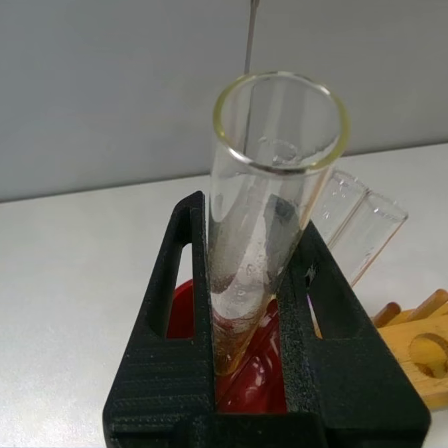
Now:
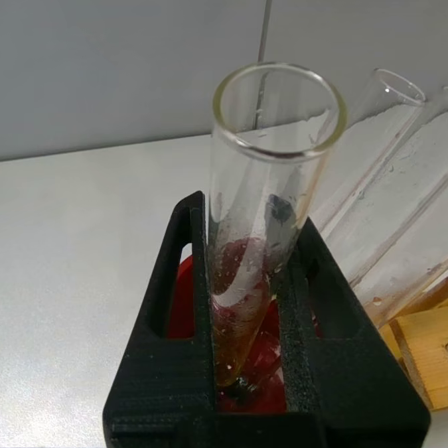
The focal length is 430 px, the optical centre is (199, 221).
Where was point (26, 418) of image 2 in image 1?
[40, 424]
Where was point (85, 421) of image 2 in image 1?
[90, 427]
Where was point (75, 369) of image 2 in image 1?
[82, 382]
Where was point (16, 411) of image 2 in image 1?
[32, 418]
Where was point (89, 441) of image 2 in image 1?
[93, 443]
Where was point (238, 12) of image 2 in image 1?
[221, 80]
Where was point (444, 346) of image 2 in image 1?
hidden
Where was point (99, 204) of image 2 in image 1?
[103, 238]
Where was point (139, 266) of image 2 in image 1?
[137, 293]
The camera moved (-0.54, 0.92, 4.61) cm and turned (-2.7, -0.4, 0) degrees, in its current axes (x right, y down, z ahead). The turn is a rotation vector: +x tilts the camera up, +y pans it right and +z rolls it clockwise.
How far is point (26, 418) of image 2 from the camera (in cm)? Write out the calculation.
Match in image 1: (40, 424)
Lens distortion: small
With the camera's turn undone = (40, 424) rotated by (2.7, 0.4, 0) degrees = (47, 399)
Disparity in x = 47 - 26 = 21 px
Pixels from centre = 47 - 199 = -152 px
Depth = (focal length * move right - pixels from centre * move ahead) / disparity = (430 * (-0.54) - (-152) * 4.61) / 21 = (-232.2 - (-700.72)) / 21 = 468.52 / 21 = 22.3 cm
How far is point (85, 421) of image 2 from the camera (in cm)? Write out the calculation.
Match in image 1: (90, 427)
Lens distortion: small
With the camera's turn undone = (90, 427) rotated by (2.7, 0.4, 0) degrees = (95, 402)
Disparity in y = 402 - 421 = -19 px
Pixels from centre = 402 - 221 = 181 px
Depth = (focal length * move down - pixels from centre * move ahead) / disparity = (430 * 0.92 - 181 * 4.61) / (-19) = (395.6 - 834.41) / (-19) = -438.81 / (-19) = 23.1 cm
